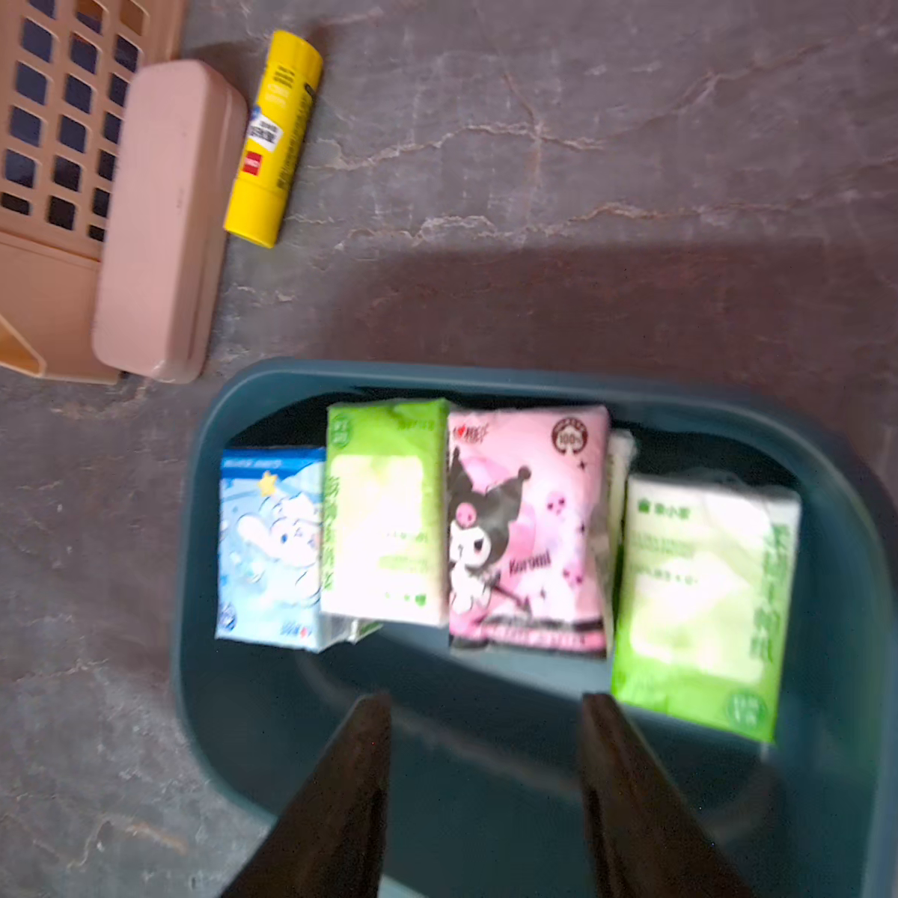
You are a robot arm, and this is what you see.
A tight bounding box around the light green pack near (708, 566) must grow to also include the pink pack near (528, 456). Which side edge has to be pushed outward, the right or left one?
left
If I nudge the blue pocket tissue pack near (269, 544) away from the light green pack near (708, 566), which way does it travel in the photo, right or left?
left
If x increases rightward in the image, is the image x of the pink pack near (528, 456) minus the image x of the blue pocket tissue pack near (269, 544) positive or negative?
positive
